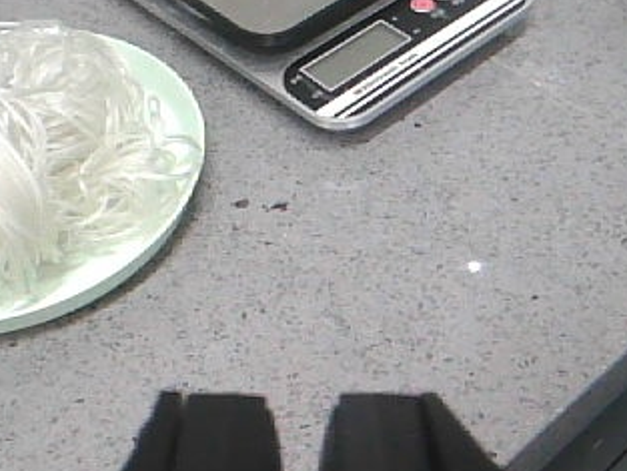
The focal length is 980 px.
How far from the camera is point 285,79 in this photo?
45.3cm

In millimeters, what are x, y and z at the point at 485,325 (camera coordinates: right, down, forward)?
(66, 35, 378)

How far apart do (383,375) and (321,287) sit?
0.049 meters

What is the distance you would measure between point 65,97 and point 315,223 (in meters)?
0.116

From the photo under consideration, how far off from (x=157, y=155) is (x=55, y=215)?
5.5 cm

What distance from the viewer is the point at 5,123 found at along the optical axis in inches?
14.55

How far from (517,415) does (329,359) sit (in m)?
0.072

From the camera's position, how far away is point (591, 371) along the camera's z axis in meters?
0.361

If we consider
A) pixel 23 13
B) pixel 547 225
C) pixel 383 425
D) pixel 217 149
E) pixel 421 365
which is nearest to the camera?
pixel 383 425

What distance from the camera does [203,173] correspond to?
444 millimetres

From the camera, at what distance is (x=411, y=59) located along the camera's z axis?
1.512 feet

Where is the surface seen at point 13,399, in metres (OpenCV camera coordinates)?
(-0.112, 0.061, 0.367)

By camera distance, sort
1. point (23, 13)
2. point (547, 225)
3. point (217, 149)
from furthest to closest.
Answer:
1. point (23, 13)
2. point (217, 149)
3. point (547, 225)

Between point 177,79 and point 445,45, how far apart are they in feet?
0.420

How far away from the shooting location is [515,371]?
36.3cm

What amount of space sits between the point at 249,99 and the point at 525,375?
0.648 ft

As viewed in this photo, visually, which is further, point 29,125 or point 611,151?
point 611,151

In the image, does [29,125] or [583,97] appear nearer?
[29,125]

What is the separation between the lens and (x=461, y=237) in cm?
40.9

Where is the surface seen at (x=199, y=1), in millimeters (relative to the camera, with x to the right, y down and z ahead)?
(-55, -114, 476)

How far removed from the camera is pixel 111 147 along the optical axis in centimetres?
40.2

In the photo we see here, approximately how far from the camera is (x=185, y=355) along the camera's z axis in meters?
0.376

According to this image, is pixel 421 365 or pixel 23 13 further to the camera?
pixel 23 13
